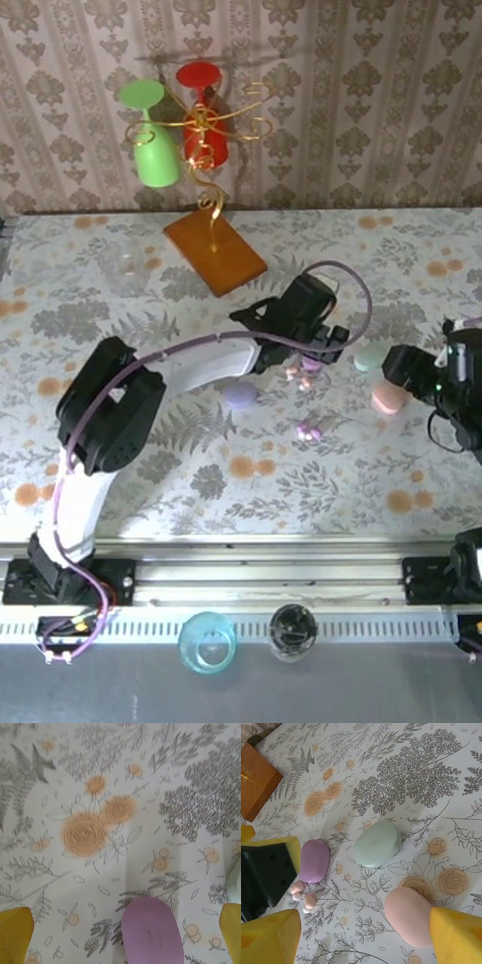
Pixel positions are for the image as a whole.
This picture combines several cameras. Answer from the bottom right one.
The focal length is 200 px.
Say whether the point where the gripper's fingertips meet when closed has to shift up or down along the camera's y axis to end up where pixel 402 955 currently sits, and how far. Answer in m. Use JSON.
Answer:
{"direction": "down", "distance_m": 0.079}

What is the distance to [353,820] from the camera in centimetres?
27.9

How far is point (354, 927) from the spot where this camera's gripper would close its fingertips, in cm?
15.6

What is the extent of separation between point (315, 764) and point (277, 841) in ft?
0.77

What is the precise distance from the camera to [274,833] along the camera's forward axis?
1.203 ft

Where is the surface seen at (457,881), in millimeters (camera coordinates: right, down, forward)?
(95, 38, 192)

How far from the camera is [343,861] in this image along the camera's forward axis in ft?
0.88

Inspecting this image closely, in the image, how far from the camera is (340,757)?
329mm

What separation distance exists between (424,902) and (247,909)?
15.0cm

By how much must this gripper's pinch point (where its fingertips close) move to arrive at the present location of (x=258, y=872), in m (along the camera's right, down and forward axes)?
(-0.082, -0.013, 0.060)

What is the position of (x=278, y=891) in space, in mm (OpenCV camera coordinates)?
(-73, 42, 172)

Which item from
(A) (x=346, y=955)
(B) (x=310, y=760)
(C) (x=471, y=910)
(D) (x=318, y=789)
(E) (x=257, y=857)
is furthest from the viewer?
(B) (x=310, y=760)

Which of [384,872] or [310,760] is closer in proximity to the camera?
[384,872]

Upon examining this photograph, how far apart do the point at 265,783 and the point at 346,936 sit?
33.5 centimetres

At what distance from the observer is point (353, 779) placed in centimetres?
30.0

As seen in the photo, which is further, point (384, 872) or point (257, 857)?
point (384, 872)

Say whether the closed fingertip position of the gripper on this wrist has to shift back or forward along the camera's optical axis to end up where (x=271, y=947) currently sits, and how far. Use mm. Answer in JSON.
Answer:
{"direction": "back", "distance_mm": 27}

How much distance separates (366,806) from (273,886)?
0.16m

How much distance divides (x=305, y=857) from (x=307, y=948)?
122 mm

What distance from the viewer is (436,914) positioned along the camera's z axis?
85 mm

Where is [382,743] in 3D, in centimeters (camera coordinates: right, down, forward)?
(3.2, -14.8, 28.9)

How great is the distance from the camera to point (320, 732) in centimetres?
38.0

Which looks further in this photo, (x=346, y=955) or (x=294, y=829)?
(x=294, y=829)

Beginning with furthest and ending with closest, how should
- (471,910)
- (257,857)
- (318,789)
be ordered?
(318,789) > (471,910) > (257,857)

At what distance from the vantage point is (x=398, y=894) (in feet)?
0.63

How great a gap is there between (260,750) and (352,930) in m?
0.49

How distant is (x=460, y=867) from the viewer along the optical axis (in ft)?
0.64
